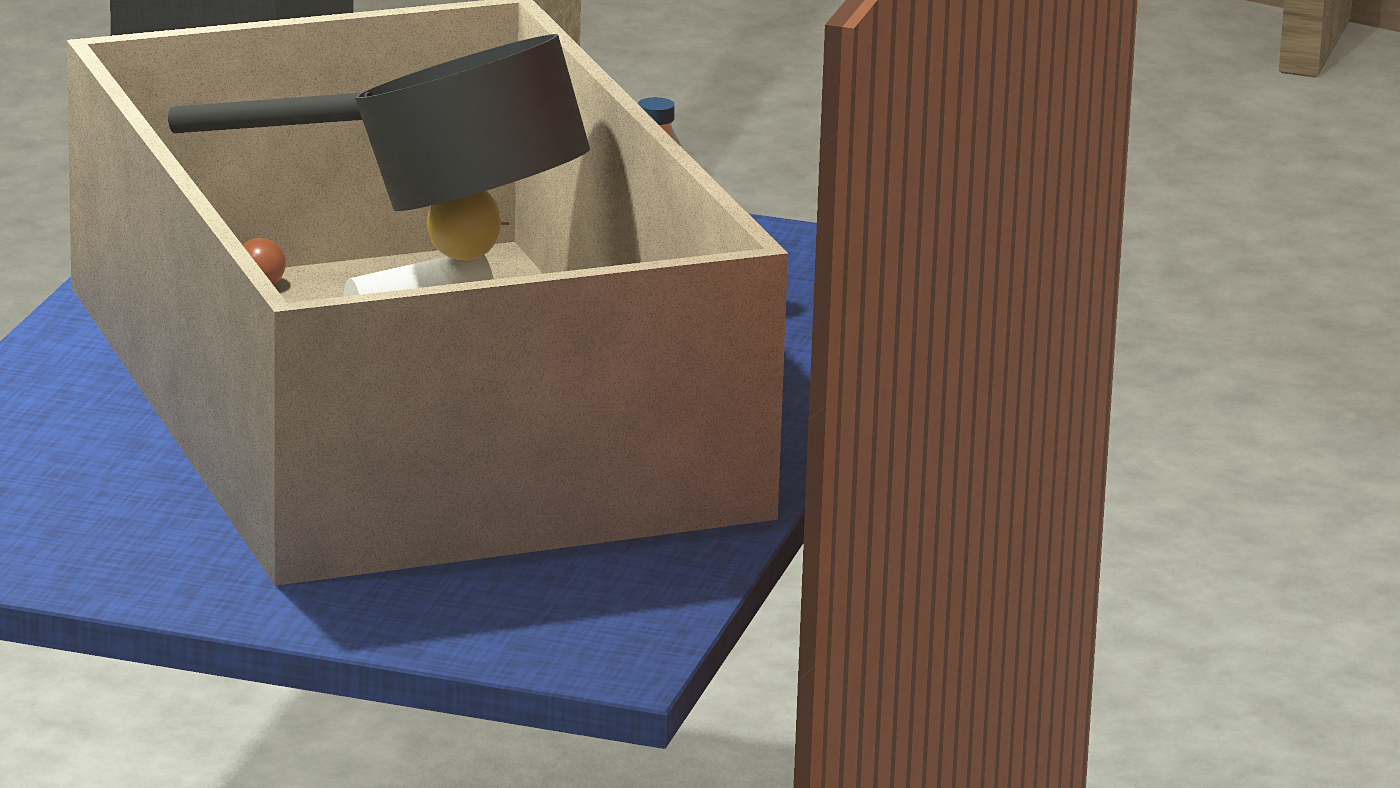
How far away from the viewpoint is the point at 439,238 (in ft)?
14.320

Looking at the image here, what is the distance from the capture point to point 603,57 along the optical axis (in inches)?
280.47

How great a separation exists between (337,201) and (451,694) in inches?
31.00

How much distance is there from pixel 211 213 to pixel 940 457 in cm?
58.1

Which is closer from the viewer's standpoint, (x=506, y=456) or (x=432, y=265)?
(x=506, y=456)

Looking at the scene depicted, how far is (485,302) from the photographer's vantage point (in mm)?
3975

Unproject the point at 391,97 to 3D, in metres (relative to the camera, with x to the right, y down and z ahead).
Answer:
(-0.243, -0.233, 4.250)

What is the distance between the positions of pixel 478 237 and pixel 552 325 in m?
0.370

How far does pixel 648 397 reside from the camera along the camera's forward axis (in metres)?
4.055

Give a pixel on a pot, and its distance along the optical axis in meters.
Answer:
[441,121], 4.239 meters

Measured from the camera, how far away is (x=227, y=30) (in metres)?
4.462

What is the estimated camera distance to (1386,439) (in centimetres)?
605.8

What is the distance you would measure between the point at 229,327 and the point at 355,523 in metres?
0.178

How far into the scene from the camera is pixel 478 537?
4.050 m

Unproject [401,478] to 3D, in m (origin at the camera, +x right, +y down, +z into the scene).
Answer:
(-0.221, 0.063, 4.007)

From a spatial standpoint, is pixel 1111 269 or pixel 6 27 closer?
pixel 1111 269

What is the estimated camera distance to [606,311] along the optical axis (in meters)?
4.014

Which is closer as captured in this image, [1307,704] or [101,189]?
[101,189]
